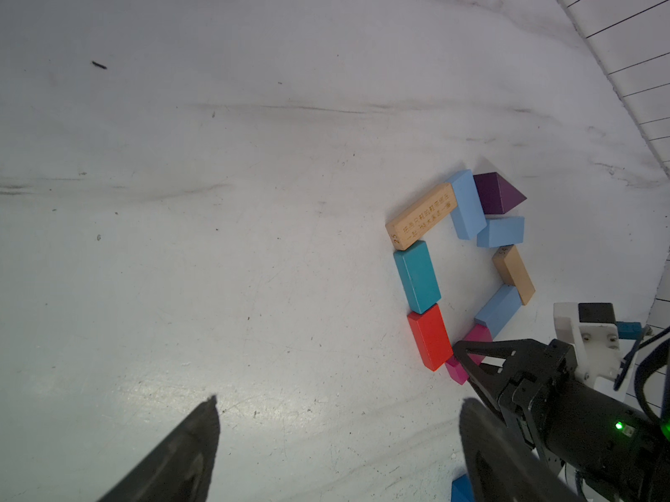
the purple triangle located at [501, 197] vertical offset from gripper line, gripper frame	up 5mm
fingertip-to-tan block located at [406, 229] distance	185mm
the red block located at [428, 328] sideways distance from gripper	right 100mm
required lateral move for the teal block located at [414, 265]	right
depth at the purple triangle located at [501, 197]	280mm
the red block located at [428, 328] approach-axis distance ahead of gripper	153mm
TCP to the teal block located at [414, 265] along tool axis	164mm
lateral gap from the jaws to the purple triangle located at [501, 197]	right 173mm
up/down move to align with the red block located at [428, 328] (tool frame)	down 102mm
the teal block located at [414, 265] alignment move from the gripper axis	right 81mm / down 42mm
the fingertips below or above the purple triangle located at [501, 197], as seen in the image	below
